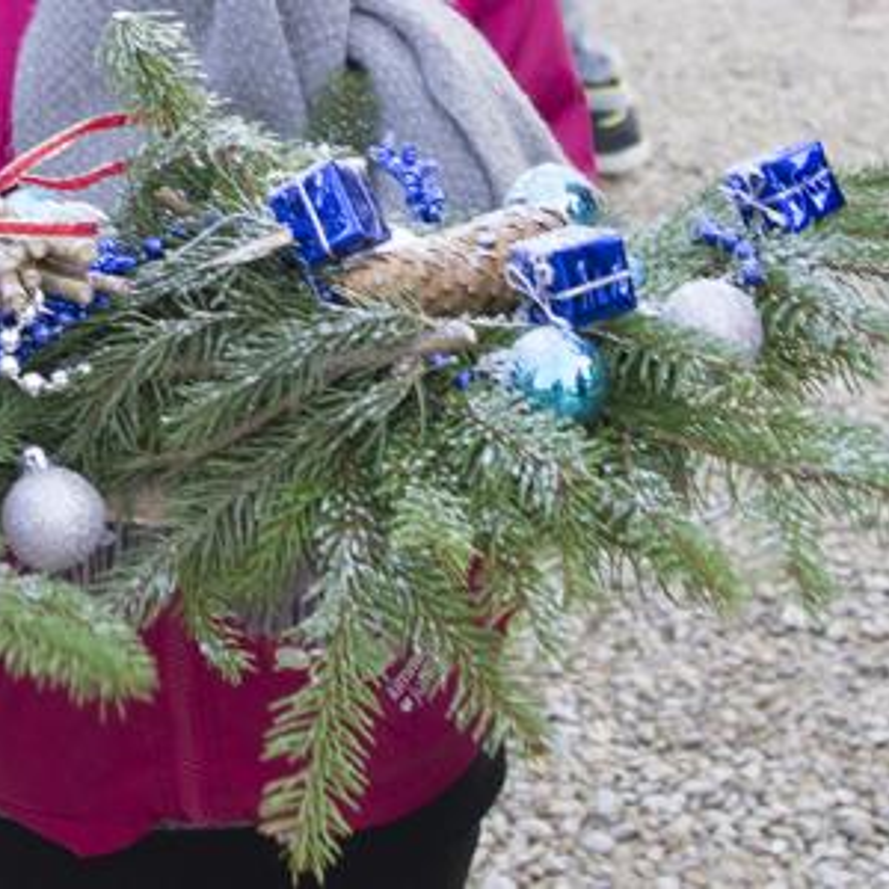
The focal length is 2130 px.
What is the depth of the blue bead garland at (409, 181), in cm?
128.6
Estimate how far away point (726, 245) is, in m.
1.27
